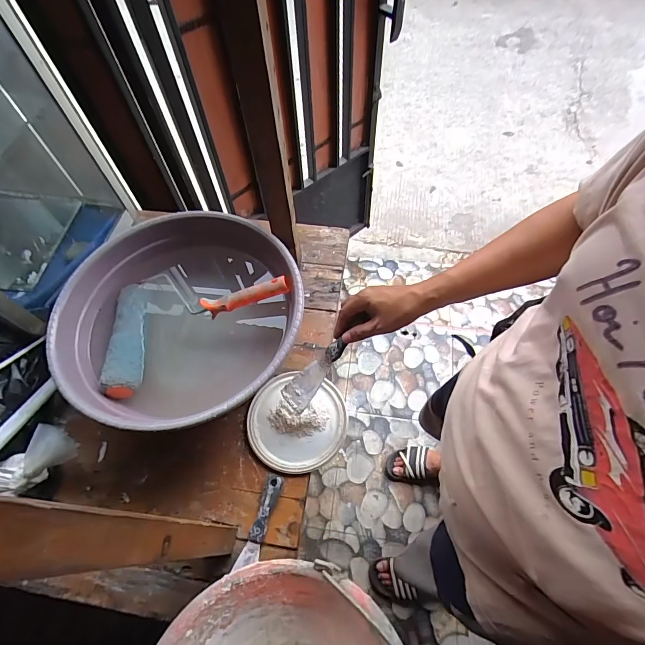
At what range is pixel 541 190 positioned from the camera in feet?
6.875

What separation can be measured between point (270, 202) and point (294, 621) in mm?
646

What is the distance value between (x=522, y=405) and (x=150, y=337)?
63.3 centimetres

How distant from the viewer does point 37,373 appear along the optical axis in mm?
720

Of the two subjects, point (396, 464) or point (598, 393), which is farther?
point (396, 464)

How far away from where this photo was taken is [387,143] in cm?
228.8

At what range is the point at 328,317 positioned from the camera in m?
0.805

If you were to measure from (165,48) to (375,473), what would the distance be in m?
1.373

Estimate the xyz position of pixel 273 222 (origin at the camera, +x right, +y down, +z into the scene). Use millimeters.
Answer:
(-99, -200, 763)

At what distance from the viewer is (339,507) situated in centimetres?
127.4

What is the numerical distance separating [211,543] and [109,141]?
1.068 m

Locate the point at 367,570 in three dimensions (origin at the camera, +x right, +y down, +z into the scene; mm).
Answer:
(139, 767, 1182)

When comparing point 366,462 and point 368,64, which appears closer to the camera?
point 368,64

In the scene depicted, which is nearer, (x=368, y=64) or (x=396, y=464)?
(x=368, y=64)

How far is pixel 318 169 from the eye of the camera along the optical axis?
4.613ft

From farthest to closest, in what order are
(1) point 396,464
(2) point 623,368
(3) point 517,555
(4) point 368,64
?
1. (1) point 396,464
2. (4) point 368,64
3. (3) point 517,555
4. (2) point 623,368

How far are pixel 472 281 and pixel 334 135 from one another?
104.1 cm

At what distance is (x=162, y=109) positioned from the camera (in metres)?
1.014

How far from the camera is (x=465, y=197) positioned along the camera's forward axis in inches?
82.15

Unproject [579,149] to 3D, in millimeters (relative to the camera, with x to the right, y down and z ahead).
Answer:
(1484, -1001, 2203)

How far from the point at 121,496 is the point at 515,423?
0.636 meters

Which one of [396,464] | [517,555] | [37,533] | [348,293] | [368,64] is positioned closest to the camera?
[37,533]

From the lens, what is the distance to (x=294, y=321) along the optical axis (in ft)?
2.069
